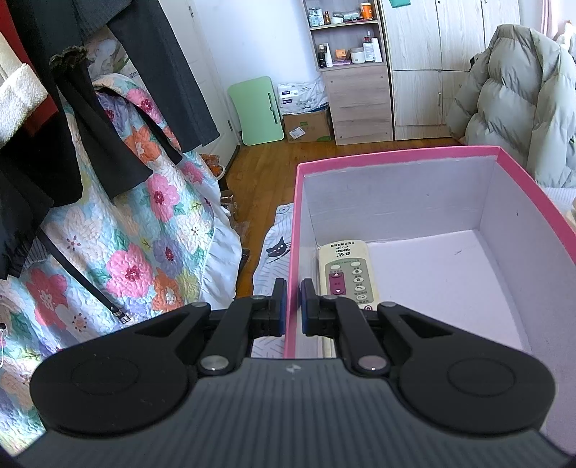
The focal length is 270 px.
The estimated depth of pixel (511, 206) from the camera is 18.7 cm.
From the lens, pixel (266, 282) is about 28.9 cm away.
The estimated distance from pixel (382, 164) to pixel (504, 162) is 12.6 cm.
